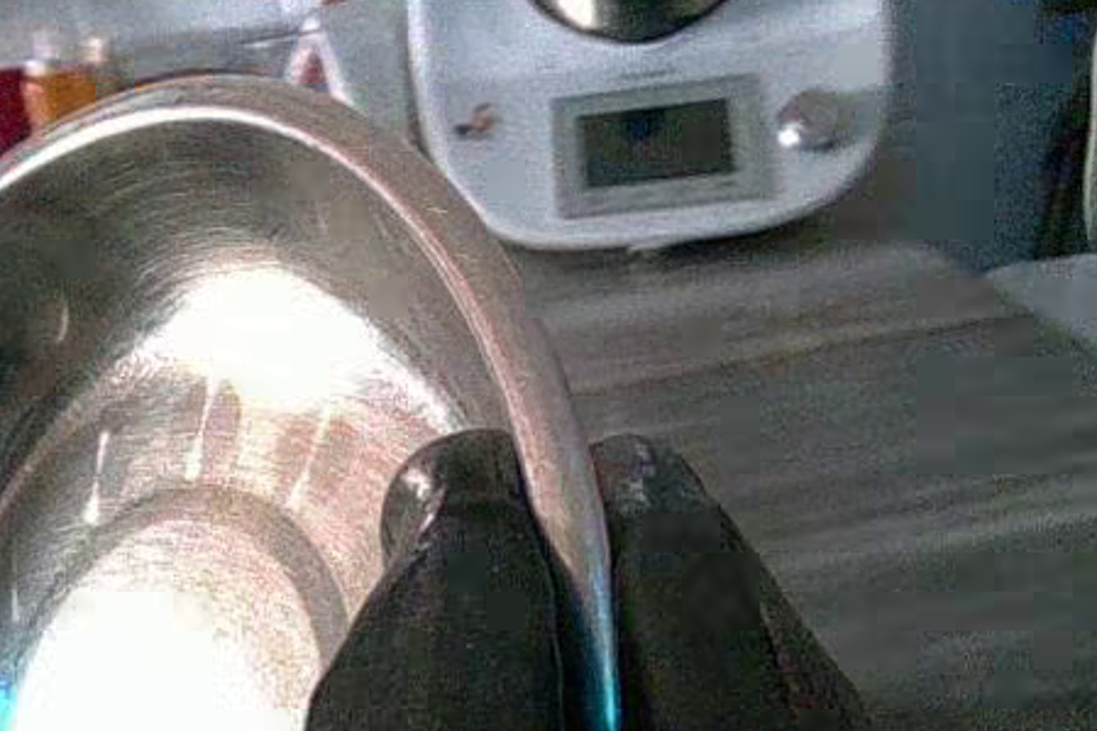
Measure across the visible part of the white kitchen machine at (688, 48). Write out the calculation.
True span ≈ 29.0 cm
Endpoints: (411, 48), (892, 48)
Span in the image = 892 - 411 = 481 px
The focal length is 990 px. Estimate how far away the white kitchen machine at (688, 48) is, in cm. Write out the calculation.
Distance = focal length * true span / span in the image = 990 * 29.0 / 481 = 59.7 cm
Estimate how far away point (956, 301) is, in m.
0.52
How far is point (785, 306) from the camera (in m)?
0.54
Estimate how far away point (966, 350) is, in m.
0.45
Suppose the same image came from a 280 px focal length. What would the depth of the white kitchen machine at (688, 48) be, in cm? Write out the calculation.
Distance = focal length * true span / span in the image = 280 * 29.0 / 481 = 16.9 cm
